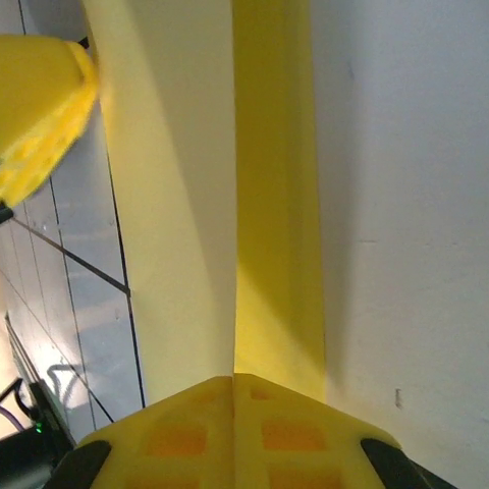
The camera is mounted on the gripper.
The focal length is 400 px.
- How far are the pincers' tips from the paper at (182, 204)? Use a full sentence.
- The gap between the jaw tips and the paper at (182, 204) is about 5.6 centimeters.
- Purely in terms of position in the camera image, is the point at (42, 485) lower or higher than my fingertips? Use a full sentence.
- The point at (42, 485) is lower in the camera image.
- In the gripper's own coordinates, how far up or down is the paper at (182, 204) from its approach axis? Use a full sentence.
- The gripper's vertical error to the paper at (182, 204), expressed in its own frame, is 3.1 centimeters up.
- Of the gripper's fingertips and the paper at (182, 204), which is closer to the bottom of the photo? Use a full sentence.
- The gripper's fingertips are closer to the bottom edge than the paper at (182, 204).
